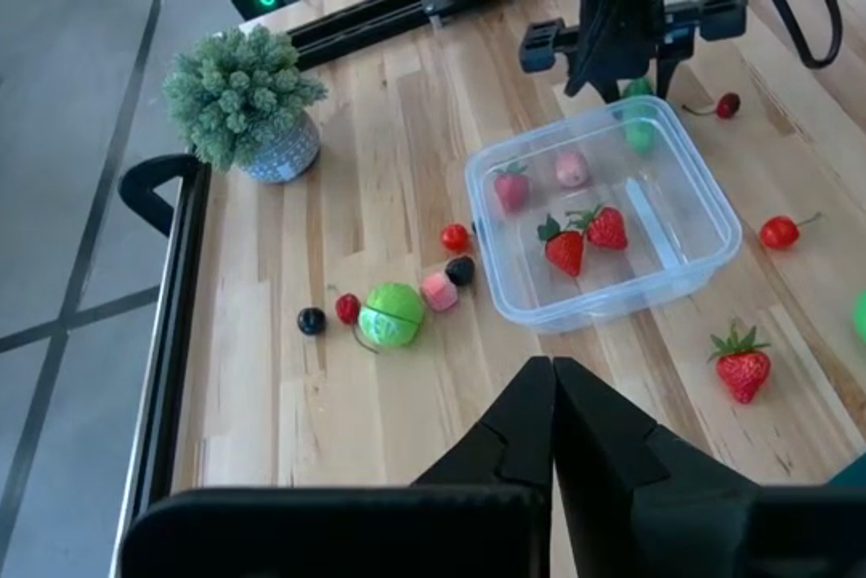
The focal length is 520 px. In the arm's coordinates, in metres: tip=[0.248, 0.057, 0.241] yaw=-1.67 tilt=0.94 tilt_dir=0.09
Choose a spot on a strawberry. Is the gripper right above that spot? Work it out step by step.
Strawberry: at (741, 362)
Where the gripper would land: (634, 539)
Offset right in the picture ≈ 0.080 m
Offset up in the picture ≈ 0.097 m
Picture right, in the arm's axes = (cos(yaw), sin(yaw)) = (cos(-1.67), sin(-1.67)) = (-0.099, -0.995)
Picture up, in the arm's axes = (-sin(yaw), cos(yaw)) = (0.995, -0.099)
Move = offset right × picture right + offset up × picture up = 0.080 × (-0.099, -0.995) + 0.097 × (0.995, -0.099) = (0.089, -0.089) m
Target = tip + move = (0.248, 0.057) + (0.089, -0.089) = (0.337, -0.032) m
Length of the move = √(0.089² + (-0.089)²) = 0.126 m
Lined up (within 0.02 m)? 0.126 ≥ 0.02, so no
